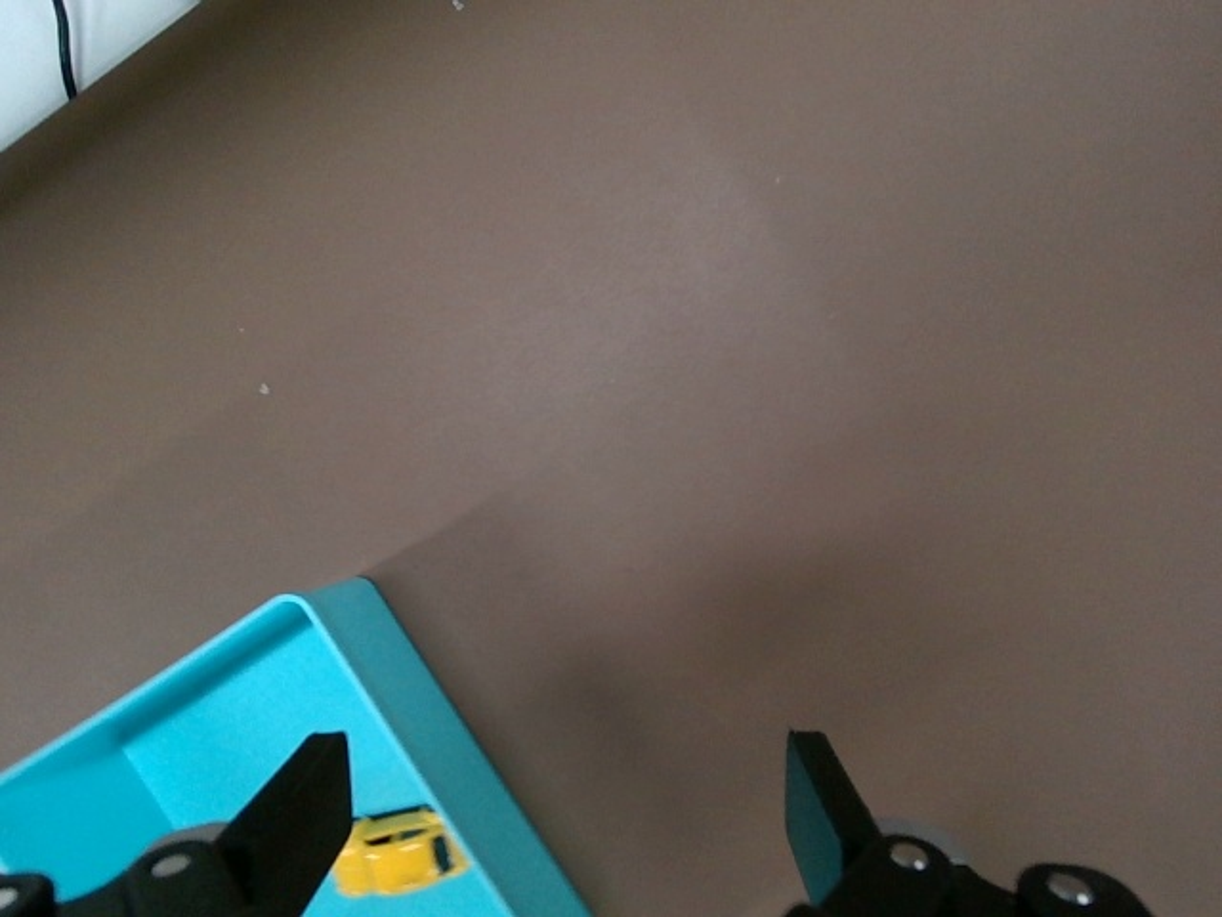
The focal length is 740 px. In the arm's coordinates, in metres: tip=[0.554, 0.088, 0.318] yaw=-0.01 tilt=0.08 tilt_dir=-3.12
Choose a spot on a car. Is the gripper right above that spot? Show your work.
Car: pixel (392, 853)
Spot straight below the gripper: (642, 514)
Gap right in the picture ~ -0.167 m
Gap up in the picture ~ -0.219 m
Picture right, in the arm's axes = (cos(yaw), sin(yaw)) = (cos(-0.01), sin(-0.01)) = (1.000, -0.010)
Picture up, in the arm's axes = (-sin(yaw), cos(yaw)) = (0.010, 1.000)
Move = gap right * picture right + gap up * picture up = -0.167 * (1.000, -0.010) + (-0.219) * (0.010, 1.000) = (-0.169, -0.217) m
Goal = tip + move = (0.554, 0.088) + (-0.169, -0.217) = (0.385, -0.129) m
Length of the move = sqrt((-0.169)**2 + (-0.217)**2) = 0.275 m
Lined up (within 0.02 m)? 0.275 >= 0.02, so no
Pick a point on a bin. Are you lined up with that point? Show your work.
Bin: pixel (461, 767)
Spot straight below the gripper: (642, 514)
Gap right in the picture ~ -0.114 m
Gap up in the picture ~ -0.152 m
Picture right, in the arm's axes = (cos(yaw), sin(yaw)) = (cos(-0.01), sin(-0.01)) = (1.000, -0.010)
Picture up, in the arm's axes = (-sin(yaw), cos(yaw)) = (0.010, 1.000)
Move = gap right * picture right + gap up * picture up = -0.114 * (1.000, -0.010) + (-0.152) * (0.010, 1.000) = (-0.116, -0.151) m
Goal = tip + move = (0.554, 0.088) + (-0.116, -0.151) = (0.438, -0.063) m
Length of the move = sqrt((-0.116)**2 + (-0.151)**2) = 0.190 m
Lined up (within 0.02 m)? 0.190 >= 0.02, so no
